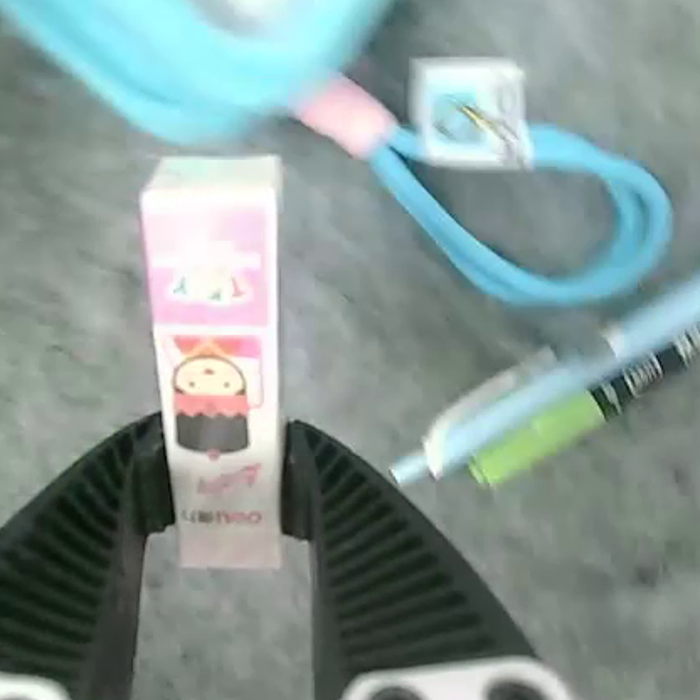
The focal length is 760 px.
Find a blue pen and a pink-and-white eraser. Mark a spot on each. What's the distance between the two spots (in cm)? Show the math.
Blue pen: at (680, 330), depth ~ 22.3 cm
Pink-and-white eraser: at (212, 305), depth ~ 10.9 cm
Offset in the image plane ~ 12.8 cm
Depth offset = 22.3 - 10.9 = 11.4 cm
Distance = sqrt(offset in the image plane**2 + depth offset**2) = sqrt(12.8**2 + 11.4**2) = 17.1 cm
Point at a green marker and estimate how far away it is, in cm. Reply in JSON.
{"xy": [547, 433], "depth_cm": 22.7}
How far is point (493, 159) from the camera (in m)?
0.21
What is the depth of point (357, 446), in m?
0.23
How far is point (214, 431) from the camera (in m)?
0.12
